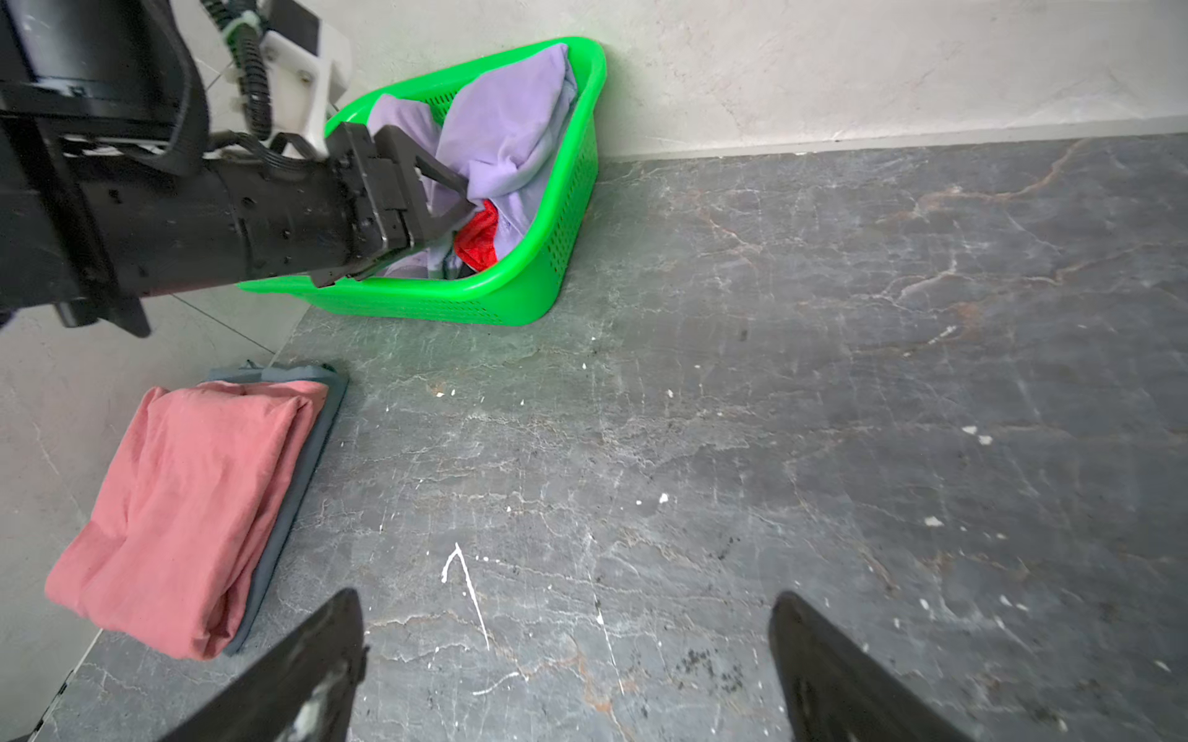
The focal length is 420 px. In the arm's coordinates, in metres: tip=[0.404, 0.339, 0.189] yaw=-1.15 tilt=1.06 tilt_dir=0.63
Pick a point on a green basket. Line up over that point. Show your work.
Green basket: pixel (509, 295)
Where the gripper would land: (671, 629)
Gap right in the image ~ -0.084 m
Gap up in the image ~ 0.204 m
Image right, in the arm's axes = (cos(yaw), sin(yaw)) = (cos(-1.15), sin(-1.15)) = (0.408, -0.913)
Image up, in the arm's axes = (-sin(yaw), cos(yaw)) = (0.913, 0.408)
Move = gap right * image right + gap up * image up = -0.084 * (0.408, -0.913) + 0.204 * (0.913, 0.408) = (0.152, 0.160) m
Goal = tip + move = (0.404, 0.339) + (0.152, 0.160) = (0.556, 0.499) m
Length of the move = sqrt(0.152**2 + 0.160**2) = 0.221 m
Lined up before moving (within 0.02 m)? 0.221 >= 0.02, so no
